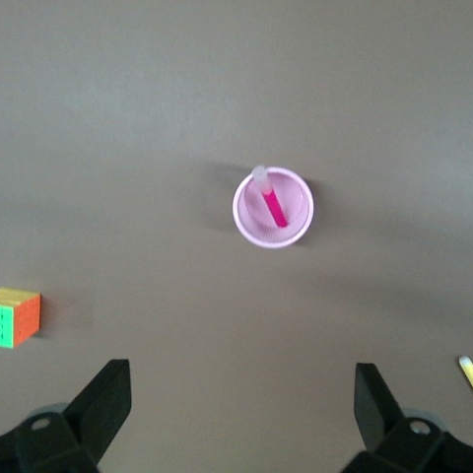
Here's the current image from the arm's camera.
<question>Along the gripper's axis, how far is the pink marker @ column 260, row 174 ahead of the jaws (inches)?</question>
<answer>about 10.0 inches</answer>
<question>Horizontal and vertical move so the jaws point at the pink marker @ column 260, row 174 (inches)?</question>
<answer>0.1 inches to the right, 4.3 inches up</answer>
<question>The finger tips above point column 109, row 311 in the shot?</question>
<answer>no</answer>
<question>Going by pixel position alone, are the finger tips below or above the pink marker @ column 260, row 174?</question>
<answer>below</answer>
